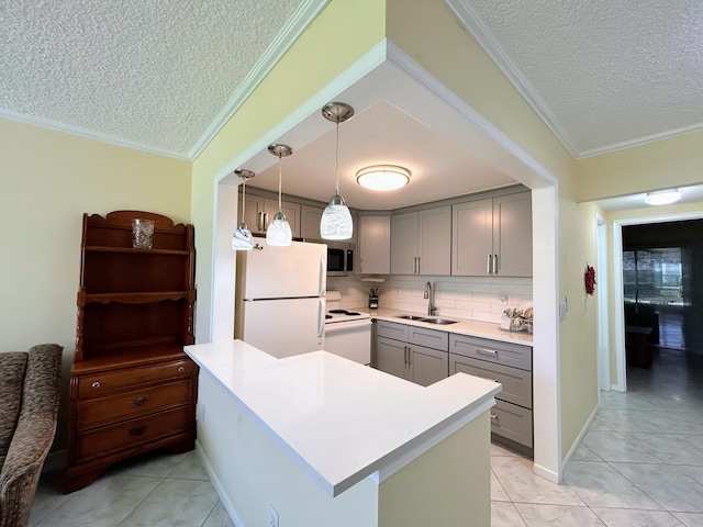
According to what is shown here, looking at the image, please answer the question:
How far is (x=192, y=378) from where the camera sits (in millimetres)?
2199

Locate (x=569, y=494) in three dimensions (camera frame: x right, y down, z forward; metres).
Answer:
(1.41, 1.50, 1.89)

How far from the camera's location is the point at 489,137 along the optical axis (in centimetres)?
131

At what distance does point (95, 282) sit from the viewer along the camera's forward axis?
220 cm

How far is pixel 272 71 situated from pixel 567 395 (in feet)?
9.33

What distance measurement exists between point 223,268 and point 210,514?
1453mm

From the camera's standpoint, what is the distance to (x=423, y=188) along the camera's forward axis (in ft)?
9.73

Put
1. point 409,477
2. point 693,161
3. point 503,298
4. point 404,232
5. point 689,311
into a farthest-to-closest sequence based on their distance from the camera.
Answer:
point 689,311 → point 404,232 → point 503,298 → point 693,161 → point 409,477

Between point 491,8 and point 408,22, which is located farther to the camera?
point 491,8

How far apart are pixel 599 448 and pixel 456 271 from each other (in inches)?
73.5

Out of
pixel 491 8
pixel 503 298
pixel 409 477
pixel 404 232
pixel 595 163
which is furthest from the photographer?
pixel 404 232

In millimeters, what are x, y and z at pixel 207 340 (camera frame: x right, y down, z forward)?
(-1046, 561, 2121)

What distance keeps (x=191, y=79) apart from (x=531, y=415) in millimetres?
3169

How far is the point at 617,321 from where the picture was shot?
3518 mm

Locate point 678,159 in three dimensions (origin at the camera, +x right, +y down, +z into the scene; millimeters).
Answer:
(2149, -683, 1926)

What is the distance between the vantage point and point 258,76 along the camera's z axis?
145 centimetres

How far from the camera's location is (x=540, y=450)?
207cm

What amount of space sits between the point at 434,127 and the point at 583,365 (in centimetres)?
259

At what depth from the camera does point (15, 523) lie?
1136 millimetres

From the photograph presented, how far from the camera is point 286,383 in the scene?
1260 millimetres

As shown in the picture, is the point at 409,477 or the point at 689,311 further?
the point at 689,311

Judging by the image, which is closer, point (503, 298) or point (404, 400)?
point (404, 400)

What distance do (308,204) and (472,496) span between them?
115 inches
